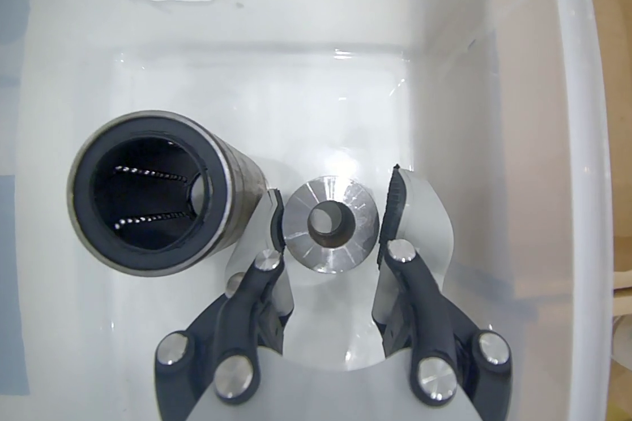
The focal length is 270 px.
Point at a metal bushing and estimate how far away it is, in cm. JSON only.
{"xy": [332, 250], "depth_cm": 10.2}
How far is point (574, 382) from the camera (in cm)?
6.6
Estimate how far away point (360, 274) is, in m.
0.157
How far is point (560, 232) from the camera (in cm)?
7.2
